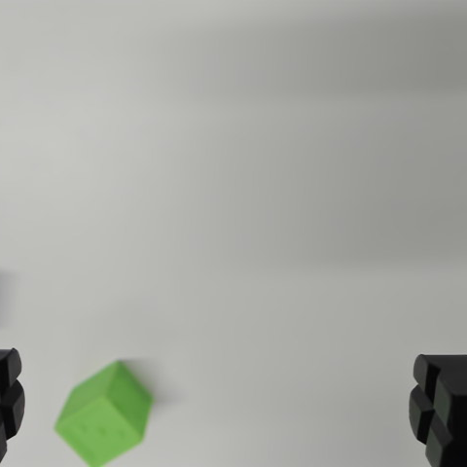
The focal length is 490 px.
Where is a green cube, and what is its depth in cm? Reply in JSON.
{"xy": [101, 422], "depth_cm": 40.8}
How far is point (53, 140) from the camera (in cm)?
38.9
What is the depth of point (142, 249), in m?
0.417
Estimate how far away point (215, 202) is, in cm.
40.5
